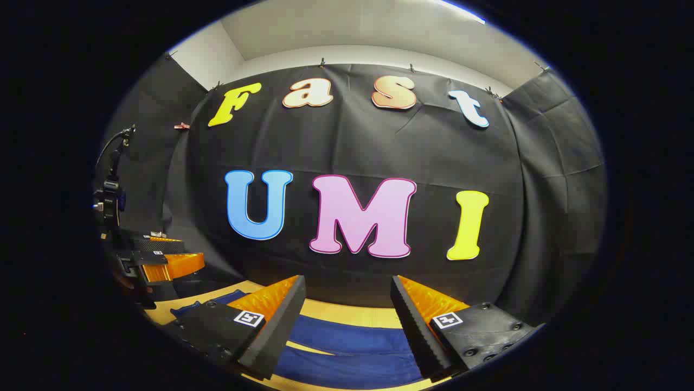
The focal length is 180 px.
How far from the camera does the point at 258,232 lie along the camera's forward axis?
1.841 ft

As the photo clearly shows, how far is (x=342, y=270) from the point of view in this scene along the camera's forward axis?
56.9 cm

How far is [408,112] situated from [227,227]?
92.7cm

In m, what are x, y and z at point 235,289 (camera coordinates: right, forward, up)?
(-0.506, 0.555, -0.453)

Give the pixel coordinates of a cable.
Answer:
[110, 141]

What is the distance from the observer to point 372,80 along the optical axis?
674mm

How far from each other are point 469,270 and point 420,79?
110.2 cm

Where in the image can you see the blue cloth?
(352,339)

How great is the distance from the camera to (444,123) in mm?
600

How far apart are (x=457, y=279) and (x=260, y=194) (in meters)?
0.90

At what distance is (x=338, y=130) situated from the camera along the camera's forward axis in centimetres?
60.5

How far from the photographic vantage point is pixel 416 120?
1.999 feet

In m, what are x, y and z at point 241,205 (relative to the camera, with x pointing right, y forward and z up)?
(-0.404, 0.570, -0.025)

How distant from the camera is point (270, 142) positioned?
61.2 cm

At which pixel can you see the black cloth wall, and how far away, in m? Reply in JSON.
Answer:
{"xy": [352, 146], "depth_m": 0.591}

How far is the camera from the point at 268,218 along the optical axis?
0.56 meters

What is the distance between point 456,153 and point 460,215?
27.9 centimetres
